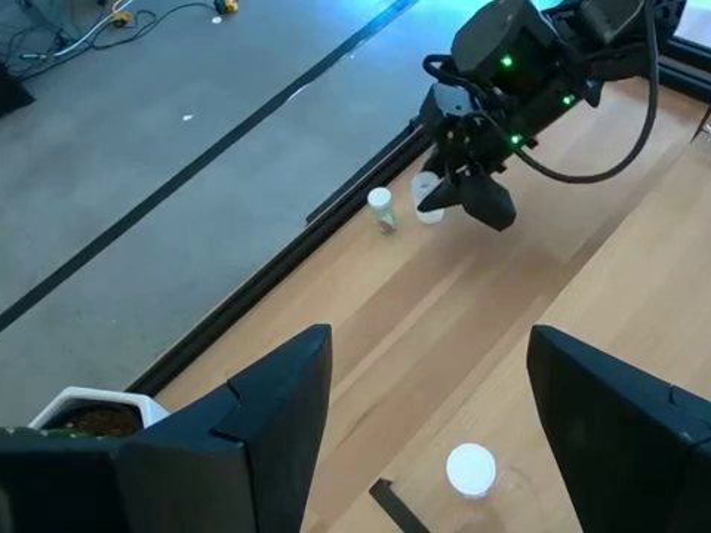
Is it false that the small bottle at (378, 197) is closer to the camera than the white cap at (471, 464)?
yes
Imagine walking toward the camera from a point far beyond both objects along its line of sight. Which would you reach second, the white cap at (471, 464) or the small bottle at (378, 197)?
the white cap
In OpenGL-style texture coordinates with v = 0 at the bottom of the image, which has the greater v, the small bottle at (378, 197) or the white cap at (471, 464)?
the small bottle
